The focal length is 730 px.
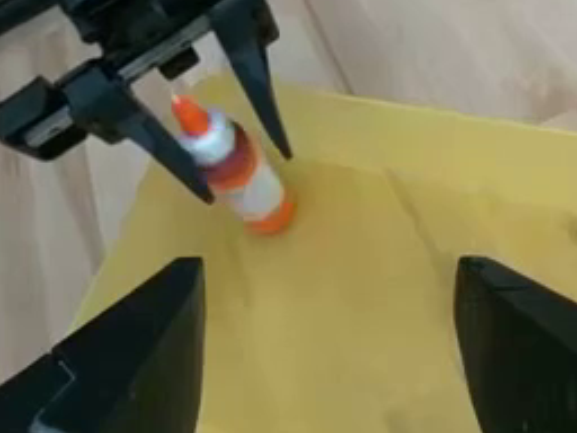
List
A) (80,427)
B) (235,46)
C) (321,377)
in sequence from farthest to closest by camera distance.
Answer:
1. (321,377)
2. (235,46)
3. (80,427)

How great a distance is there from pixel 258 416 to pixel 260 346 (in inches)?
1.48

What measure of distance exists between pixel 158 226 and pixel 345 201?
0.355 feet

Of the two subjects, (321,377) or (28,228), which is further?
(28,228)

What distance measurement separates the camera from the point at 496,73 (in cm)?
43.1

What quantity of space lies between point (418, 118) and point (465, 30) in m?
0.12

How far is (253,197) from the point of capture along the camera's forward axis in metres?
0.40

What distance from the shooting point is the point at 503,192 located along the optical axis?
1.303 ft

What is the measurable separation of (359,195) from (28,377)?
1.200ft

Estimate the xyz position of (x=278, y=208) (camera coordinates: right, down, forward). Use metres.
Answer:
(-0.006, -0.005, 0.417)

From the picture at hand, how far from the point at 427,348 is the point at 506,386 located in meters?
0.29

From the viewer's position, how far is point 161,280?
98mm

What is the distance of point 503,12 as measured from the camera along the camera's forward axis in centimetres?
44.8

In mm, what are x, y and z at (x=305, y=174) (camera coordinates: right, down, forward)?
(10, -26, 448)

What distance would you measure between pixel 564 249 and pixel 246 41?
0.624 ft

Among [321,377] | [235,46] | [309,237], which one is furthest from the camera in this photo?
[309,237]

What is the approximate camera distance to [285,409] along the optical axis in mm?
391

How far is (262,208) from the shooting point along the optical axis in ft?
1.34

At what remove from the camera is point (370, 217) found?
0.42 meters

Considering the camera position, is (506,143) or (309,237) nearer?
(506,143)

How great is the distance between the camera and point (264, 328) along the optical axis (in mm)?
414

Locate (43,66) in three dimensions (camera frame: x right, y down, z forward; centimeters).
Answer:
(-19.5, -12.0, 57.5)

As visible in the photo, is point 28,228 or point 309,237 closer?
point 309,237
